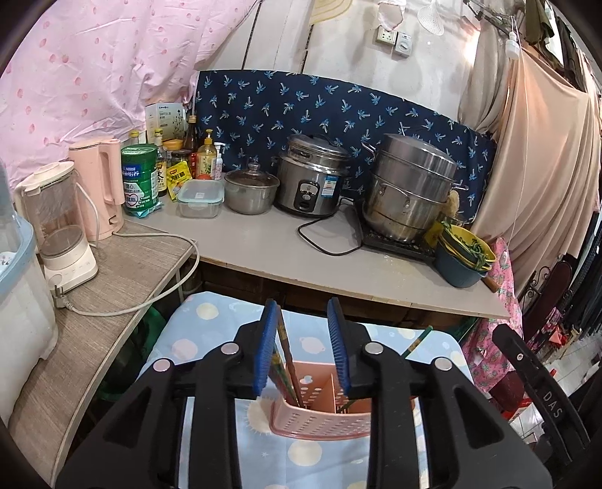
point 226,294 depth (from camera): 682 mm
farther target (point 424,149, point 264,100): point 264,100
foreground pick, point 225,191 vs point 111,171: point 111,171
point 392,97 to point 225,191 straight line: 765 mm
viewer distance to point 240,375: 65 mm
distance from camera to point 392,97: 772 mm
